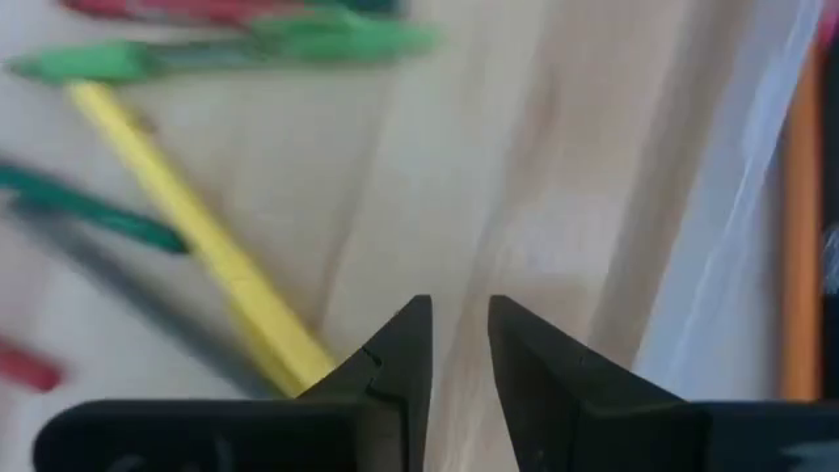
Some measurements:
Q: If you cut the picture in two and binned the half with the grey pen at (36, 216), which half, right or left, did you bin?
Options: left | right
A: left
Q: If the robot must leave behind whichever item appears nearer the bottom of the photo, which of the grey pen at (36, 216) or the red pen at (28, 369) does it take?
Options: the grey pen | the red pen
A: the grey pen
